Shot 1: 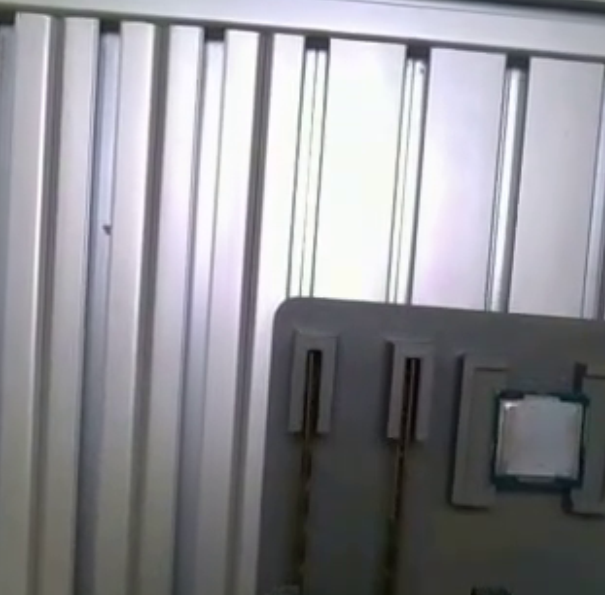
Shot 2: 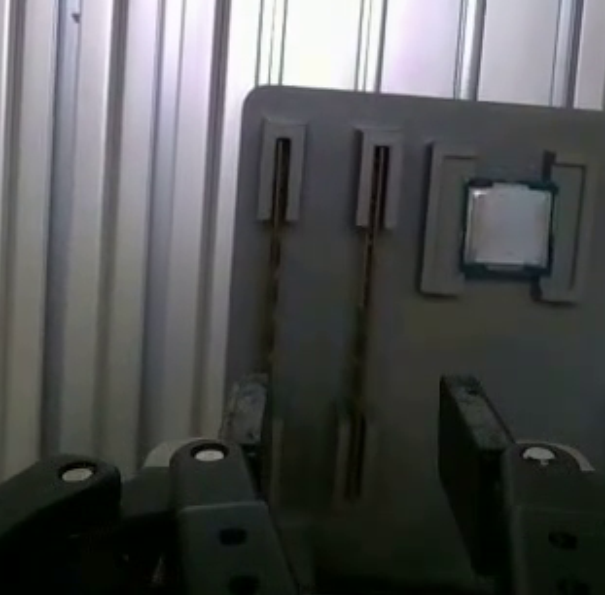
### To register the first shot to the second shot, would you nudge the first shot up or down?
up

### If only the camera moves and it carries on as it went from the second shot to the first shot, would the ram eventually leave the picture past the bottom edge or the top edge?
the bottom edge

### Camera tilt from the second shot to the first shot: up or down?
up

